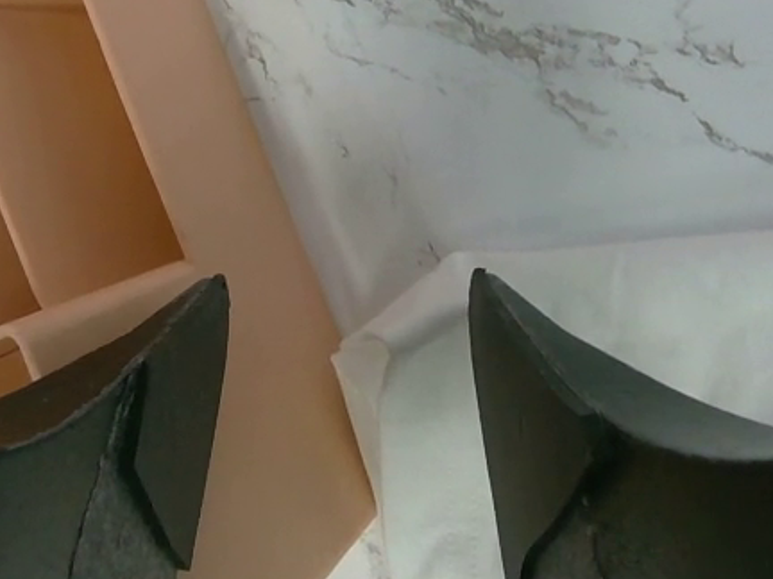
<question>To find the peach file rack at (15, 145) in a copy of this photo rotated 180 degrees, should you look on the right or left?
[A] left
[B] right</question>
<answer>B</answer>
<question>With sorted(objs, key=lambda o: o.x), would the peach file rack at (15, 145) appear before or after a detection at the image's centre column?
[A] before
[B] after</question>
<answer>A</answer>
